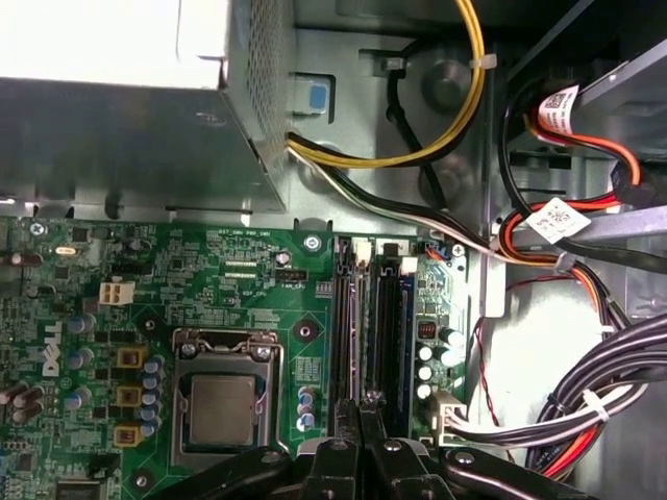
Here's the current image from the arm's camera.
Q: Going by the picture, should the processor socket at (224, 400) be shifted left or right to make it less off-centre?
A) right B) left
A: A
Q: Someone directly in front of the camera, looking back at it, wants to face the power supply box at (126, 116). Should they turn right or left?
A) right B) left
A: A
